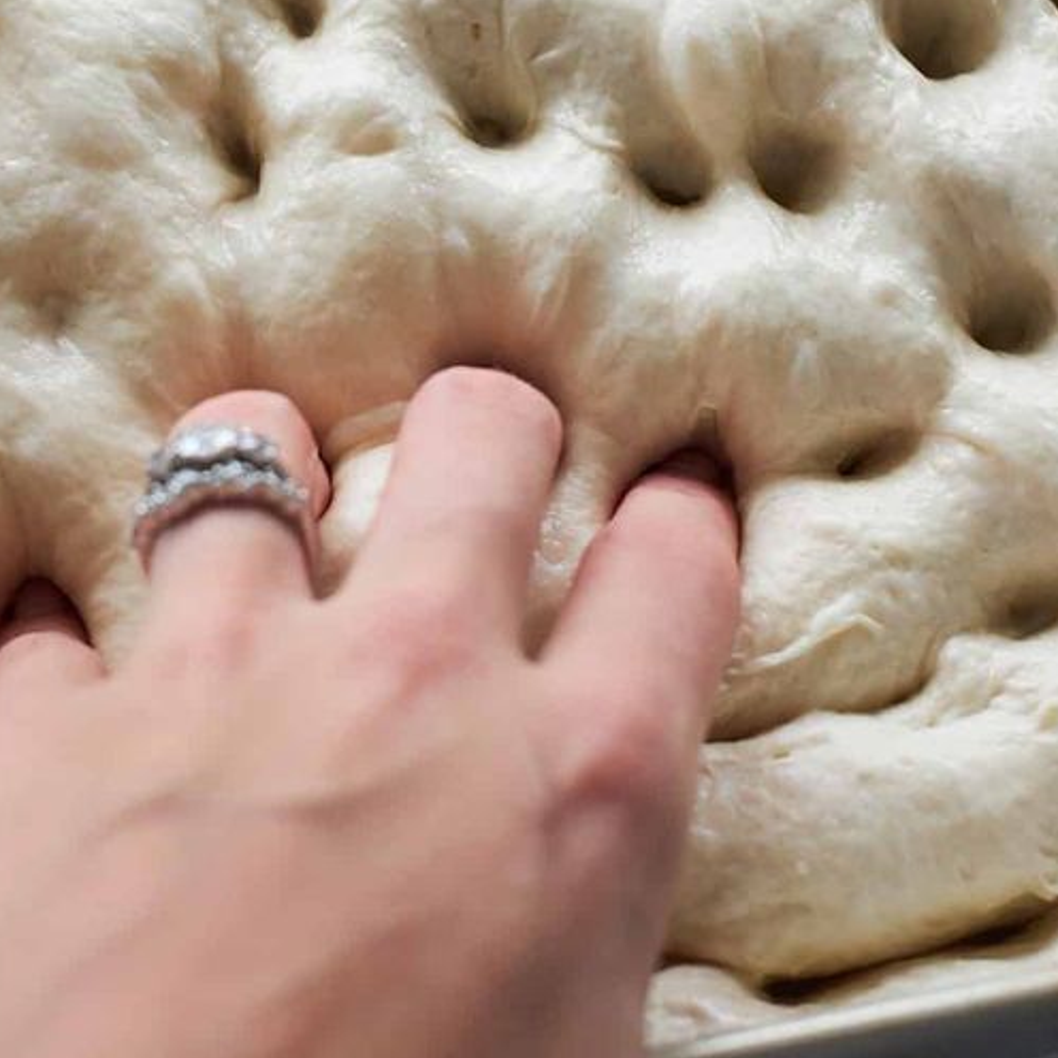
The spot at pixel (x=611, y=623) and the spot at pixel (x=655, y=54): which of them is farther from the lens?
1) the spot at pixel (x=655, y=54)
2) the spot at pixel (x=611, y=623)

1

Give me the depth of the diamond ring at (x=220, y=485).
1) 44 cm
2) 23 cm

1

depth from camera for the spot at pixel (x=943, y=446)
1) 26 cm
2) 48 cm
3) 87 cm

2

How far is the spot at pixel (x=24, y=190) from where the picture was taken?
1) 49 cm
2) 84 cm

1

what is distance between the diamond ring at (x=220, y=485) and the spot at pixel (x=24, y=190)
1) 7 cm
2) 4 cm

1

